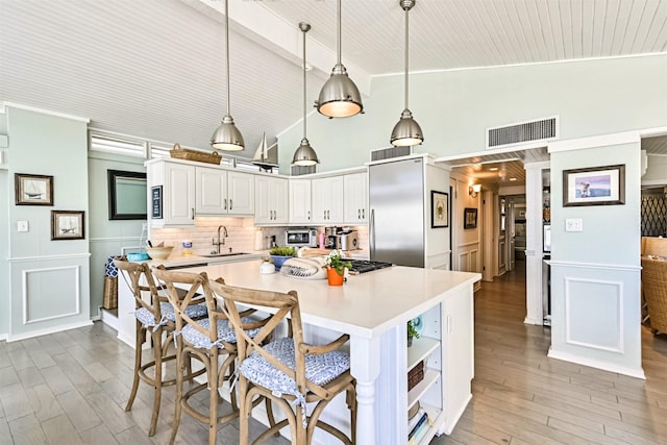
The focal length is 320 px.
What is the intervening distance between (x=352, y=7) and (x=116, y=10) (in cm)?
207

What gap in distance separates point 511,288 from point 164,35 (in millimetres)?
6795

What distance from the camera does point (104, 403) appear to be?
2422 millimetres

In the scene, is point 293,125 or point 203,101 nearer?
point 203,101

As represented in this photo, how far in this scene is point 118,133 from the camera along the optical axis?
459 cm

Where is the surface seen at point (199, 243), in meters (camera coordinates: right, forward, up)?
(-1.97, 4.71, -0.31)

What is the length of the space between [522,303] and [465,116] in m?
3.23

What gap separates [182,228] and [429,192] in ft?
11.1

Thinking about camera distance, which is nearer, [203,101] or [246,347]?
[246,347]

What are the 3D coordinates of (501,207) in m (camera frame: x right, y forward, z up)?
(4.45, 8.45, 0.39)

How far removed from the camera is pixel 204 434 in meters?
2.07

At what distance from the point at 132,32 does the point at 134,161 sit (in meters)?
2.29

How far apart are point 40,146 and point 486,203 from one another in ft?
25.7

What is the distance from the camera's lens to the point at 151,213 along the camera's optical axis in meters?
4.18

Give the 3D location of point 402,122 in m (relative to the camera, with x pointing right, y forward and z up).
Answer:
(0.58, 2.67, 0.83)

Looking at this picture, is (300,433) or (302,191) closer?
(300,433)

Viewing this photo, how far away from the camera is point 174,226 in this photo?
13.3 feet

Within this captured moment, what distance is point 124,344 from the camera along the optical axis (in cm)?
364

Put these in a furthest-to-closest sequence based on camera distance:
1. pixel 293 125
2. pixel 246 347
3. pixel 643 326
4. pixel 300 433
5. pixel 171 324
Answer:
pixel 293 125 > pixel 643 326 > pixel 171 324 > pixel 246 347 > pixel 300 433

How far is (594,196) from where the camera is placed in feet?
9.78

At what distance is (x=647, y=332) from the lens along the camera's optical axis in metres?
3.84

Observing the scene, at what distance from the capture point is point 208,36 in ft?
10.9

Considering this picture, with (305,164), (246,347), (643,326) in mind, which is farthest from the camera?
(643,326)
